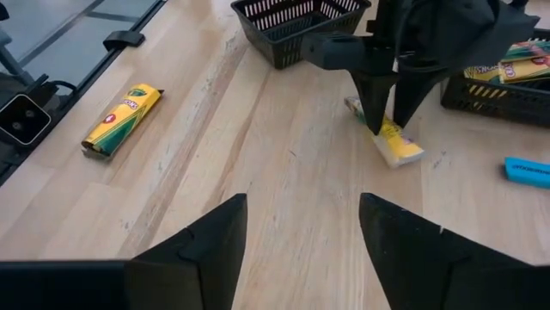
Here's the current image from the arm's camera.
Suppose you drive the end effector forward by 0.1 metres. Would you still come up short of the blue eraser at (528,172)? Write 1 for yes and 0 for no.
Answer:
1
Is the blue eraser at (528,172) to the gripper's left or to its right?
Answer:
right
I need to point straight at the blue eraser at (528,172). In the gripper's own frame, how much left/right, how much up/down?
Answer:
0.227 metres to the right, then 0.051 metres down
